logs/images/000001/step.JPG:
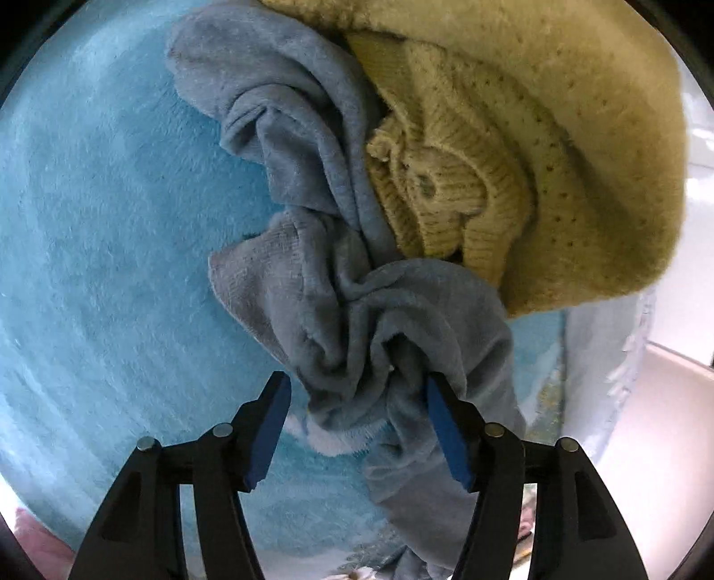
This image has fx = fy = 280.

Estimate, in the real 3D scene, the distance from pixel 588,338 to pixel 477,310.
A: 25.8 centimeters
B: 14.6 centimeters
A: 25.8 centimeters
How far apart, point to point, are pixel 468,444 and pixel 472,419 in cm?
1.1 centimeters
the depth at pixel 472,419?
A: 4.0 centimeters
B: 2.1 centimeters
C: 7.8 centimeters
C: 7.8 centimeters
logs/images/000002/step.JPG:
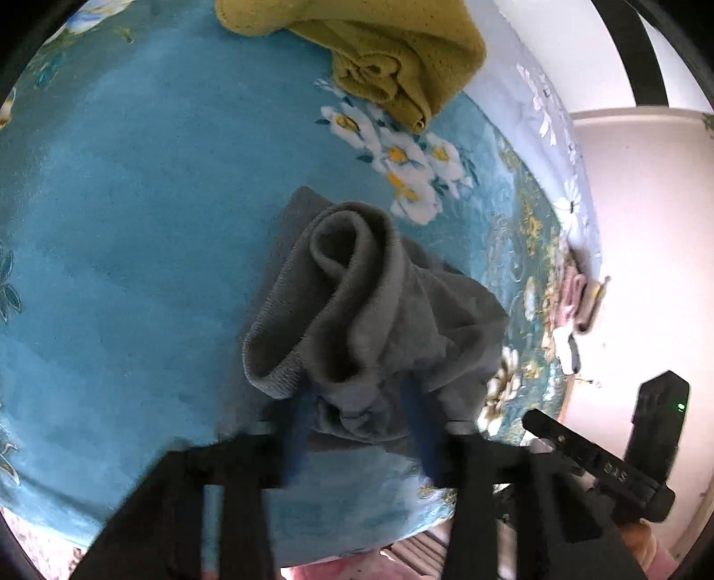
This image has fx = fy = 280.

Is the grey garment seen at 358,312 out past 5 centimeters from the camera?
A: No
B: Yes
B: Yes
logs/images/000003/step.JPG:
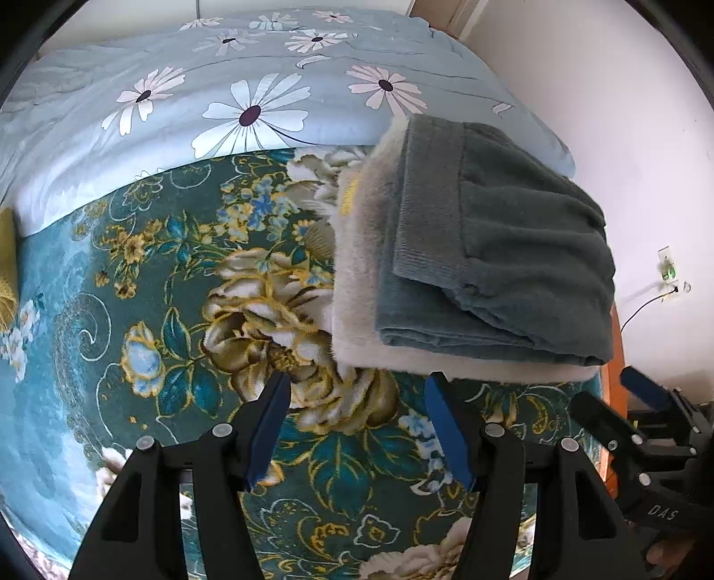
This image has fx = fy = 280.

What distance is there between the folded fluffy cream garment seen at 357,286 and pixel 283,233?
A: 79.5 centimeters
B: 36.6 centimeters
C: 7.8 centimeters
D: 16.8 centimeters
D: 16.8 centimeters
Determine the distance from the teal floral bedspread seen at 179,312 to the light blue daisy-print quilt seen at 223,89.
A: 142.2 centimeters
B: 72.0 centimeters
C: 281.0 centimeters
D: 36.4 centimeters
D: 36.4 centimeters
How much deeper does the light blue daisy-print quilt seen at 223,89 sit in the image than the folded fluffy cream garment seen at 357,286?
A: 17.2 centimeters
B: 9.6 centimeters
B: 9.6 centimeters
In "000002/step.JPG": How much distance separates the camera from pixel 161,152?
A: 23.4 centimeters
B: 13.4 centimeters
B: 13.4 centimeters
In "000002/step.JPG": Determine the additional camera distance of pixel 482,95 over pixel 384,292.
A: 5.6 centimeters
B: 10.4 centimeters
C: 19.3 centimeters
C: 19.3 centimeters
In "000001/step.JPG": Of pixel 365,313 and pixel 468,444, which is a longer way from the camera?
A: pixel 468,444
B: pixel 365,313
B: pixel 365,313
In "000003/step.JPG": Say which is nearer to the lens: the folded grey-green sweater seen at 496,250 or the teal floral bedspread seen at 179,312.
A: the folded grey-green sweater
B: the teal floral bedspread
A: the folded grey-green sweater
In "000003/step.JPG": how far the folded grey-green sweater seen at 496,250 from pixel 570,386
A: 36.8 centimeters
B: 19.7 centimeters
A: 36.8 centimeters
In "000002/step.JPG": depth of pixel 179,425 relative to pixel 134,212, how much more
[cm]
2.3 centimeters
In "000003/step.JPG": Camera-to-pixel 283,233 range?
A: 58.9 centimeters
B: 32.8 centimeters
B: 32.8 centimeters
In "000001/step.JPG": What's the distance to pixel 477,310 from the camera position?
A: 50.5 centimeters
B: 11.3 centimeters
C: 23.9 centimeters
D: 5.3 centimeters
B: 11.3 centimeters
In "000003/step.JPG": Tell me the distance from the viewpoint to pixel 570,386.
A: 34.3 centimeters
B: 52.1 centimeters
A: 34.3 centimeters
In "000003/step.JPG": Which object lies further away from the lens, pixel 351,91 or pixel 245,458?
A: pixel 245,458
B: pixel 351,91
B: pixel 351,91
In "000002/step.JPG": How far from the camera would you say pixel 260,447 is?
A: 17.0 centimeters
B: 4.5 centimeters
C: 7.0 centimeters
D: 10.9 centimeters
C: 7.0 centimeters
